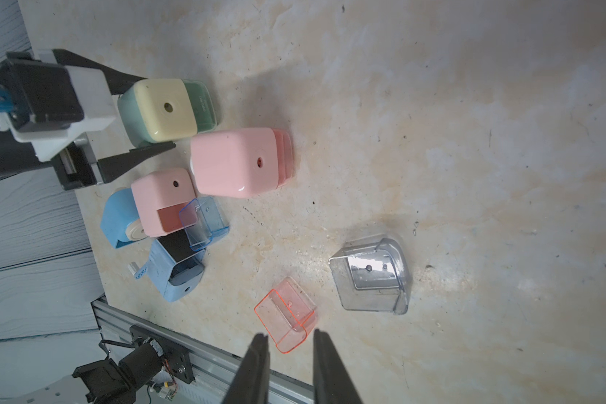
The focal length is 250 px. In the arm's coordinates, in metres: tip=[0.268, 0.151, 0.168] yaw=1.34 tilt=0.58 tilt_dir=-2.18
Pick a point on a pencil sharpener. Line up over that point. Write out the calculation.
Pencil sharpener: pixel (167, 110)
Where the gripper would land: (383, 219)
Gap right in the picture ≈ -0.194 m
Gap up in the picture ≈ 0.089 m
Picture right, in the arm's axes = (cos(yaw), sin(yaw)) = (cos(1.34), sin(1.34)) = (0.229, 0.973)
Picture up, in the arm's axes = (-sin(yaw), cos(yaw)) = (-0.973, 0.229)
Move = gap right · picture right + gap up · picture up = -0.194 · (0.229, 0.973) + 0.089 · (-0.973, 0.229) = (-0.131, -0.168) m
New position = tip + move = (0.268, 0.151) + (-0.131, -0.168) = (0.137, -0.017) m
Distance to move = √((-0.131)² + (-0.168)²) = 0.213 m
Lined up before moving (within 0.02 m)? 0.213 ≥ 0.02, so no
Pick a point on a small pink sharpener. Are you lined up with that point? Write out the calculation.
Small pink sharpener: pixel (240, 161)
Where the gripper would land: (383, 219)
Gap right in the picture ≈ -0.097 m
Gap up in the picture ≈ 0.050 m
Picture right, in the arm's axes = (cos(yaw), sin(yaw)) = (cos(1.34), sin(1.34)) = (0.229, 0.973)
Picture up, in the arm's axes = (-sin(yaw), cos(yaw)) = (-0.973, 0.229)
Move = gap right · picture right + gap up · picture up = -0.097 · (0.229, 0.973) + 0.050 · (-0.973, 0.229) = (-0.071, -0.083) m
New position = tip + move = (0.268, 0.151) + (-0.071, -0.083) = (0.197, 0.068) m
Distance to move = √((-0.071)² + (-0.083)²) = 0.109 m
Lined up (within 0.02 m)? 0.109 ≥ 0.02, so no
